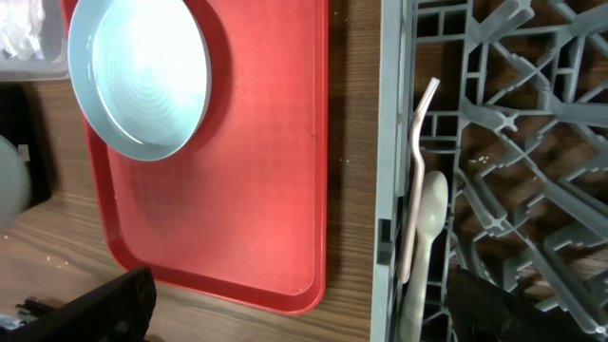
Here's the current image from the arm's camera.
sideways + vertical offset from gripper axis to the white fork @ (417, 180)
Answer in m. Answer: Shift 0.081 m to the right and 0.025 m down.
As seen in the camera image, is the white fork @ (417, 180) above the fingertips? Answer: Yes.
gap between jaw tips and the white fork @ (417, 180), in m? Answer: I'd put it at 0.148 m.
